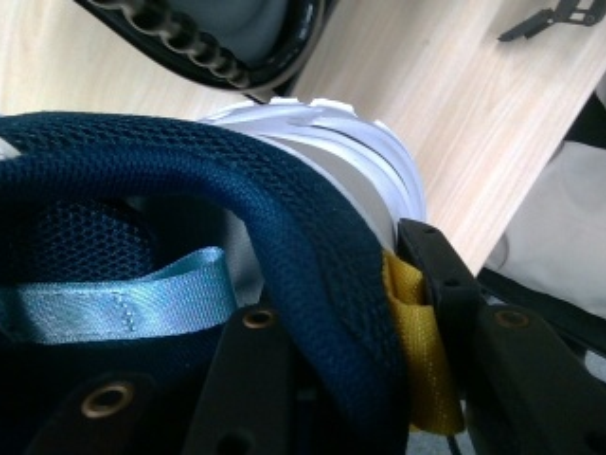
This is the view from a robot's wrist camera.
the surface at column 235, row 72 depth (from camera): 10.2 inches
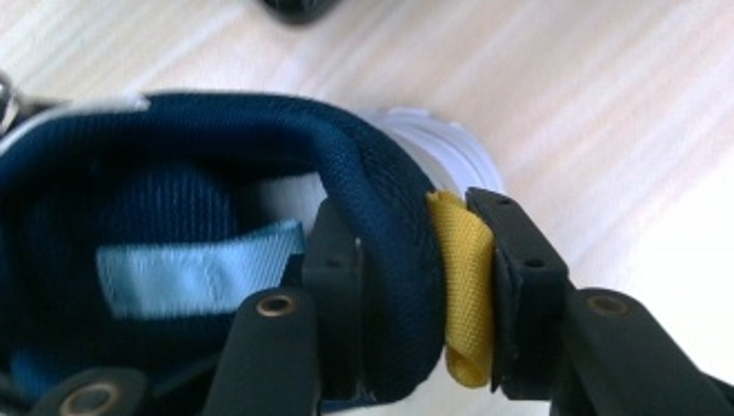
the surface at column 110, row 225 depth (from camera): 4.9 inches
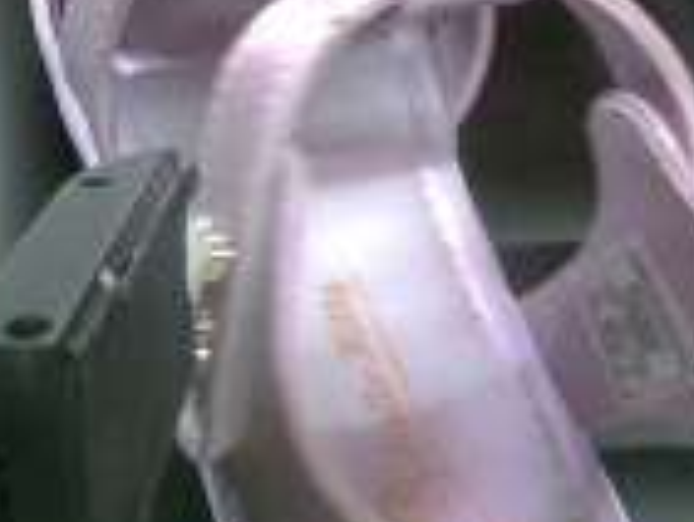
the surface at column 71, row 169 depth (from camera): 7.2 inches
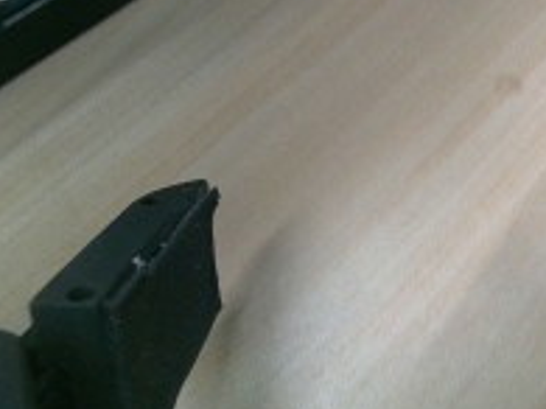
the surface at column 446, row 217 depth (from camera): 4.7 inches
